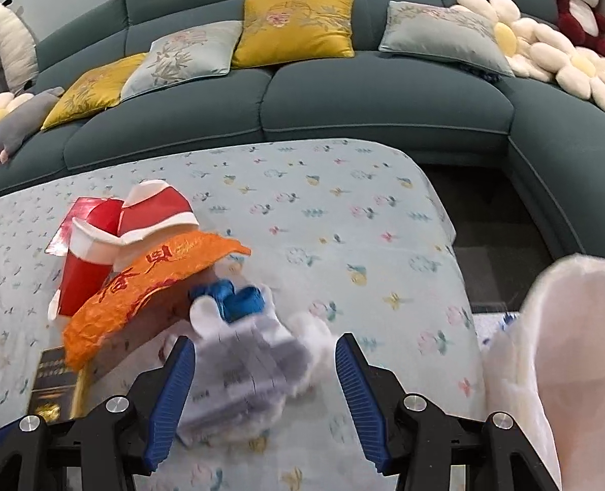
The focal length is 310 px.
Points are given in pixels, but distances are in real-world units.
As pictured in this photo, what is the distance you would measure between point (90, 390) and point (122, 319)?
3.10 inches

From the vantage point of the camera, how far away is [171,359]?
3.69 inches

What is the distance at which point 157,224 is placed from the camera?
250 millimetres

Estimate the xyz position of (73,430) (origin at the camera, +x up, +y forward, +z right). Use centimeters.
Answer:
(-5.0, 5.7, -6.0)

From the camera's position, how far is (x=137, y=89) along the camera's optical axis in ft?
2.885

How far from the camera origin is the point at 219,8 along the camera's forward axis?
1.026 m

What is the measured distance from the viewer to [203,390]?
143 mm

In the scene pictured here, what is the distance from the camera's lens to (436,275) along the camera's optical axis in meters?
0.225

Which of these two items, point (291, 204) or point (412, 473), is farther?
point (291, 204)

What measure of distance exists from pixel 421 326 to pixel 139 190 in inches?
11.00

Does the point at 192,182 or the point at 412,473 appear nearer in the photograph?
the point at 412,473

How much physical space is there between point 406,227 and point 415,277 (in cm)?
5.6

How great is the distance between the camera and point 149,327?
214mm

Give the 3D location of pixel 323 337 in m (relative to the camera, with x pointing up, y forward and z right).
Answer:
(-0.051, 0.172, 0.013)

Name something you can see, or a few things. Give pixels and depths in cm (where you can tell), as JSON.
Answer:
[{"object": "blue scrap", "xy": [238, 302], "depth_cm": 20.4}, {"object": "teal sofa", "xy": [364, 96], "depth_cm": 71.9}, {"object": "white trash bag", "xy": [588, 381]}]

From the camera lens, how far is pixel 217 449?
150mm

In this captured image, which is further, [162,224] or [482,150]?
[482,150]

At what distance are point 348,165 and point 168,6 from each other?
4.498 feet
